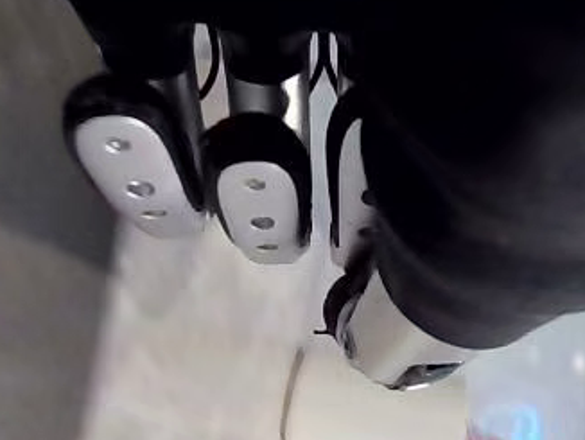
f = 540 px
From the lens, the surface at x=227, y=211 is about 11.0 cm away.
The surface at x=363, y=343 appears at a camera distance of 12.1 cm.
The surface at x=255, y=160 lies at roughly 9.7 cm from the camera.
The surface at x=103, y=139 appears at a camera distance of 9.4 cm.
The distance between the camera and the surface at x=4, y=286 comes out to 10.0 cm.
The camera sees the surface at x=27, y=270 at a depth of 10.5 cm.
